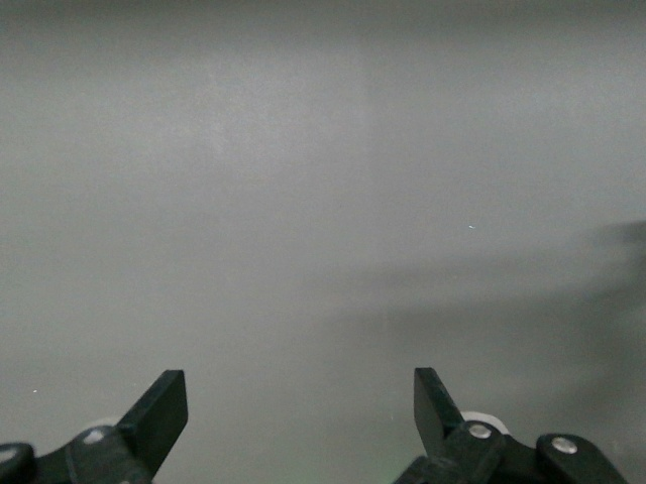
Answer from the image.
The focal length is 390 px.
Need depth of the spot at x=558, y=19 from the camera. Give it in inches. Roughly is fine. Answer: 20
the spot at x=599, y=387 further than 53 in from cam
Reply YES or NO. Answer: NO.
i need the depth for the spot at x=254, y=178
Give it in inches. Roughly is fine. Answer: 22
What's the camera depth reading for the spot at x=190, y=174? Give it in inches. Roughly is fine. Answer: 22
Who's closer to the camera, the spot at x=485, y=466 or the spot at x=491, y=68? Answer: spot at x=485, y=466
